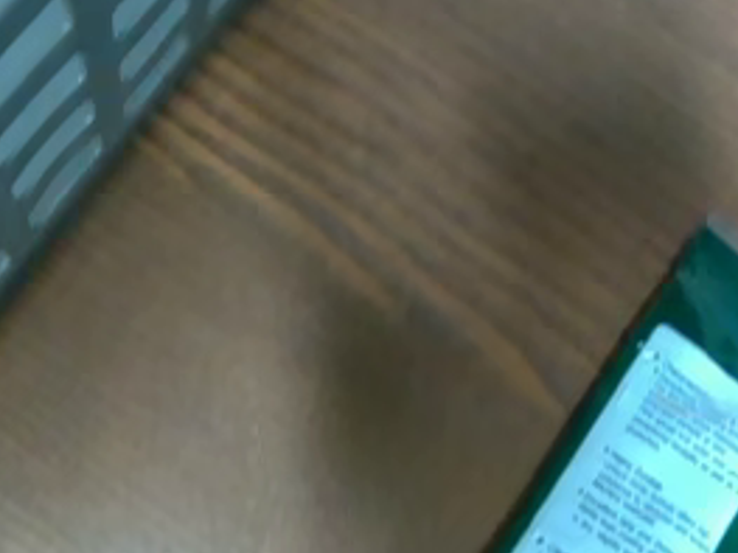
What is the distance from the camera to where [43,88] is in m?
0.18

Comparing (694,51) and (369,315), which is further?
(694,51)

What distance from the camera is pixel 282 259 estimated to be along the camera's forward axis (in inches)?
11.24

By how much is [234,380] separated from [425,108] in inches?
4.28

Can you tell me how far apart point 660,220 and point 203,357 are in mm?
155

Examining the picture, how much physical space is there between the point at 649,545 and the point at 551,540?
3.0cm

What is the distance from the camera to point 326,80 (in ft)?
1.00

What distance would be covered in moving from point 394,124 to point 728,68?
12.3 cm

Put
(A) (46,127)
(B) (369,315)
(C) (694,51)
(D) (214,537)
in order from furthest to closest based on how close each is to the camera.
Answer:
1. (C) (694,51)
2. (B) (369,315)
3. (D) (214,537)
4. (A) (46,127)

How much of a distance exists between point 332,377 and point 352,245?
42 millimetres

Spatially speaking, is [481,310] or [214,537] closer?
[214,537]

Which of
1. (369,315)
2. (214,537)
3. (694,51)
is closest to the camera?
(214,537)

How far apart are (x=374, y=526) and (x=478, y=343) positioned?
0.06 metres

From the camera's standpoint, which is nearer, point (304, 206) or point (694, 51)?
point (304, 206)

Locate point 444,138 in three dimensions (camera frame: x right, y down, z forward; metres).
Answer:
(0.025, -0.045, 0.302)

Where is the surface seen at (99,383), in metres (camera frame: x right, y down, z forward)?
(-0.078, 0.031, 0.270)

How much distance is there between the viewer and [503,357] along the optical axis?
11.13 inches

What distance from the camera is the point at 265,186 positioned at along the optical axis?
29.2cm

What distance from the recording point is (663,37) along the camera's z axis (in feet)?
1.06

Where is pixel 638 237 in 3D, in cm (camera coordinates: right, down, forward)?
(9.0, -1.3, 29.9)

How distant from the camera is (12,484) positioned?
26.0cm

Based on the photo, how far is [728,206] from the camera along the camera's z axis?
305mm

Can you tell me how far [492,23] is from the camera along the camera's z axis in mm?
317
